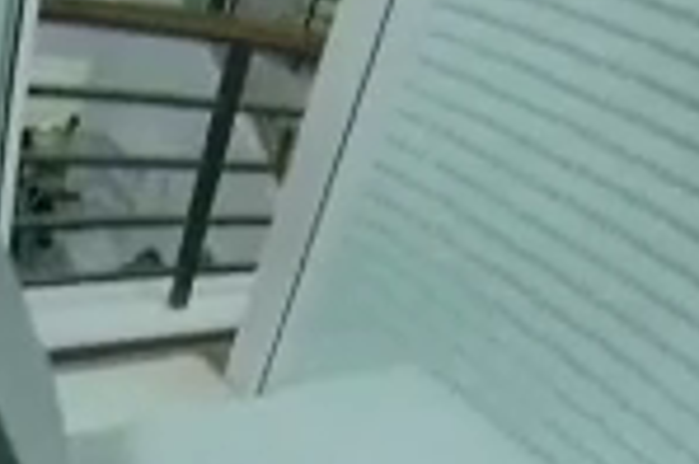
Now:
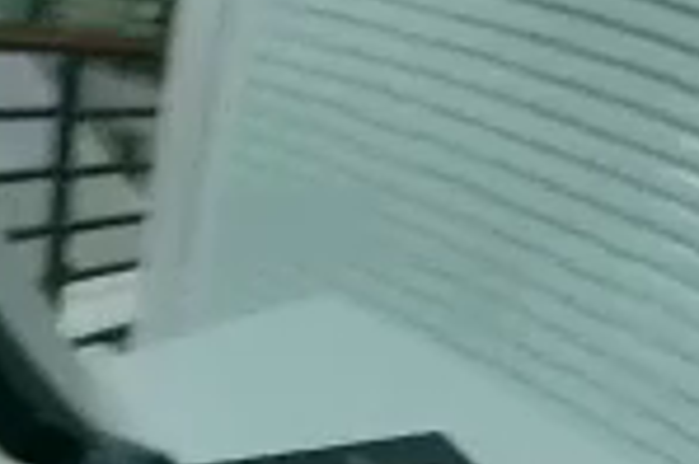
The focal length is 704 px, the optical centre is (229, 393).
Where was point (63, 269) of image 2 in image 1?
[197, 261]
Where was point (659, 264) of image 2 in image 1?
out of view
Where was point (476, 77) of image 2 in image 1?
[631, 141]
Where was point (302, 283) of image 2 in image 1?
[416, 327]
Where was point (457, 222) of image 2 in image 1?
[586, 294]
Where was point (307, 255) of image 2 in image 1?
[425, 299]
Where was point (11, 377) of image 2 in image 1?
out of view
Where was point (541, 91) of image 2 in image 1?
out of view
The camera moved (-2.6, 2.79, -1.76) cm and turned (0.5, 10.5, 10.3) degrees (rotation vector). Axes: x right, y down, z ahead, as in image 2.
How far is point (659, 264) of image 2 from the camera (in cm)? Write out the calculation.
Match in image 1: out of view, so can't triangulate
Estimated depth ≈ 40.1 cm
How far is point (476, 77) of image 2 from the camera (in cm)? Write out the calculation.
Match in image 1: (631, 141)
Lens distortion: too large to triangulate
Estimated depth ≈ 44.3 cm
